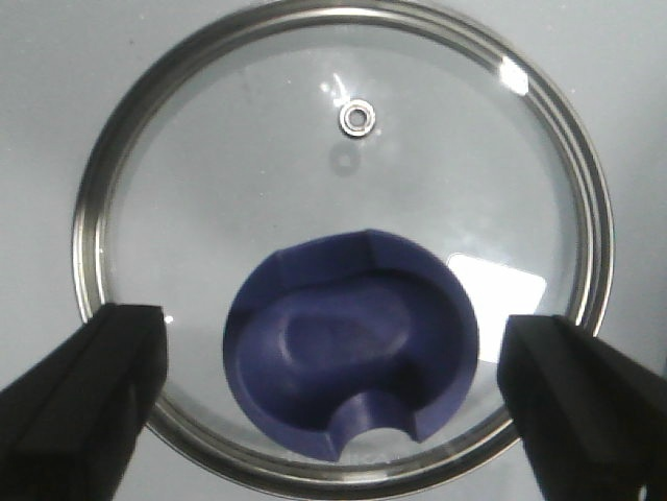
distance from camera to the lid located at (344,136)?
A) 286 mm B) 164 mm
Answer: B) 164 mm
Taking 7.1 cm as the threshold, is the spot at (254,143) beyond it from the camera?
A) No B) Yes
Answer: B) Yes
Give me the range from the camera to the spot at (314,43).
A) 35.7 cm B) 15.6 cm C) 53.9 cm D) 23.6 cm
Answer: B) 15.6 cm
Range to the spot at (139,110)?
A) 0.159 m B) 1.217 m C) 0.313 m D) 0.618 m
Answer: A) 0.159 m
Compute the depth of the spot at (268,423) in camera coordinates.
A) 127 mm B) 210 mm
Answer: A) 127 mm
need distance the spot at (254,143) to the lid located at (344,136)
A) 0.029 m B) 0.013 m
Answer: A) 0.029 m
